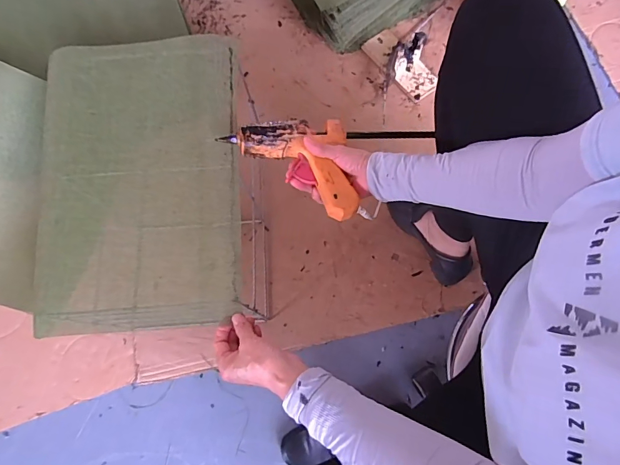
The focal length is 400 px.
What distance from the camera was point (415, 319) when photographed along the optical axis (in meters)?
0.768

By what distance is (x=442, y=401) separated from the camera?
669 mm

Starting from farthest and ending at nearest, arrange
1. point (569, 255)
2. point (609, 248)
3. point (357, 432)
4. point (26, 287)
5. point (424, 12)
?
1. point (424, 12)
2. point (26, 287)
3. point (357, 432)
4. point (569, 255)
5. point (609, 248)

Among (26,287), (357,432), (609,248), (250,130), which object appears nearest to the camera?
(609,248)

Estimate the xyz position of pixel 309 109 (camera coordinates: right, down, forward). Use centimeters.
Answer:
(0.1, -28.2, 91.9)

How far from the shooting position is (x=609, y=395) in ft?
0.687

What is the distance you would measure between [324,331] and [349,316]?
5.7 cm

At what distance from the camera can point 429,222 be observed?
71.2 centimetres

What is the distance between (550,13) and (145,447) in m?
0.923

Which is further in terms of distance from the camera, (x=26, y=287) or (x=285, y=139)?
(x=26, y=287)

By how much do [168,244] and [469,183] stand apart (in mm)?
403

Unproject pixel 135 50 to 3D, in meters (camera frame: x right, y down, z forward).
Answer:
(-0.280, -0.293, 0.663)

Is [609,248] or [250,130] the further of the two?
[250,130]

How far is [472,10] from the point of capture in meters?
0.469

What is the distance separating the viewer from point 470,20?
1.562 feet

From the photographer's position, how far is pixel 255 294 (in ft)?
2.603

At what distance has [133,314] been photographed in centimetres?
54.1

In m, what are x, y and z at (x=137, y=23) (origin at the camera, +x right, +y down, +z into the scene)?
(-0.424, -0.516, 1.014)

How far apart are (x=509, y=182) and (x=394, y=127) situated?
0.512 m

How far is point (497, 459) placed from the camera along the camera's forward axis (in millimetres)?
316

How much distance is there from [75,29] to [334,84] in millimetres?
641

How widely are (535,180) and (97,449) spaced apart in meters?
0.848
